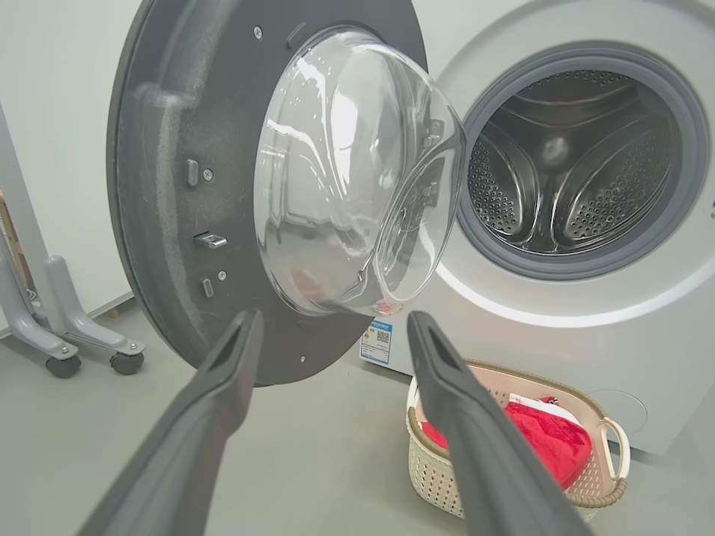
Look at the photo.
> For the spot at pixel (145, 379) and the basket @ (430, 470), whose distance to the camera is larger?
the spot at pixel (145, 379)
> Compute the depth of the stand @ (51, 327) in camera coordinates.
approximately 75.1 cm
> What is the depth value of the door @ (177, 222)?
approximately 21.9 cm
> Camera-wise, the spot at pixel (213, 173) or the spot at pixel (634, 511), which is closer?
the spot at pixel (213, 173)
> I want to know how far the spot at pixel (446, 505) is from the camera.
approximately 50.1 cm
